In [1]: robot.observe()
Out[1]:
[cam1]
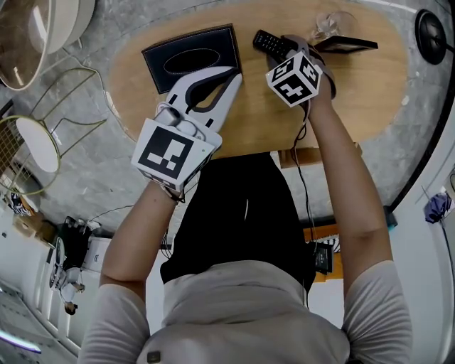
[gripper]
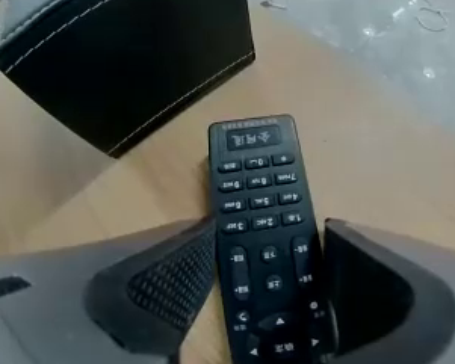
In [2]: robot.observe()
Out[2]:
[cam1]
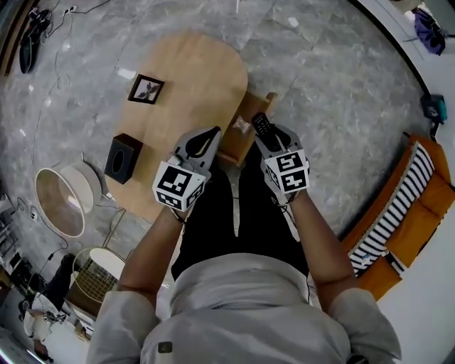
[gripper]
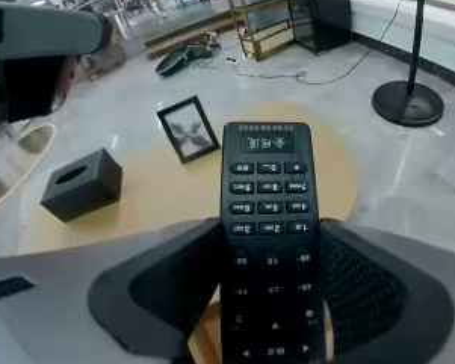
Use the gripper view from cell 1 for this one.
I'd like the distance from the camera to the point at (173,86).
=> ~0.143 m
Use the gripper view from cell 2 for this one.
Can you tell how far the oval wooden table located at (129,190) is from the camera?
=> ~0.645 m
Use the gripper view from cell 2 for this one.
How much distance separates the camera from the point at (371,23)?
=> ~1.257 m
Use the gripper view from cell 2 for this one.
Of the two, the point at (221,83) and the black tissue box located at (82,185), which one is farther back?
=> The point at (221,83)
